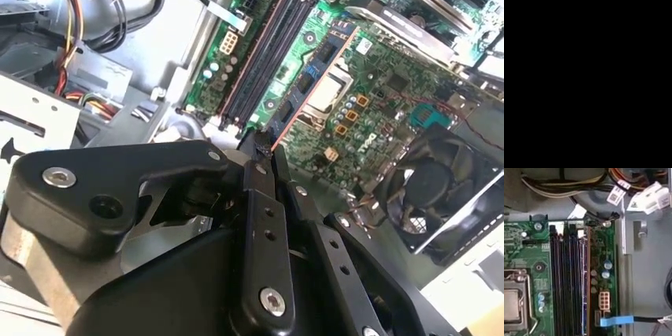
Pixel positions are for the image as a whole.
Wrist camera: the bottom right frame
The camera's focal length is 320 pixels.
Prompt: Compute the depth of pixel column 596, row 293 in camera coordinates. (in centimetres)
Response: 33.8

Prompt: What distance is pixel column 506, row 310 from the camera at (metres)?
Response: 0.335

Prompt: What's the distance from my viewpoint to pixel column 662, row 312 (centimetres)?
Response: 36.8

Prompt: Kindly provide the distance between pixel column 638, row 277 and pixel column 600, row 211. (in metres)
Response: 0.085

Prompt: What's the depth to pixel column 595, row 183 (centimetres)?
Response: 33.3

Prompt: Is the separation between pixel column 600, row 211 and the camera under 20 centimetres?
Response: no

